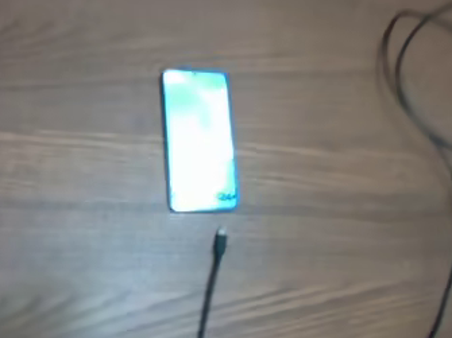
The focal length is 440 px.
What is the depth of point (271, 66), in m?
0.516
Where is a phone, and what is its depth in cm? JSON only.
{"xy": [196, 100], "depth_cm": 47.5}
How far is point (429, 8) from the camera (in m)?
0.605
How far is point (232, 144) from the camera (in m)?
0.485
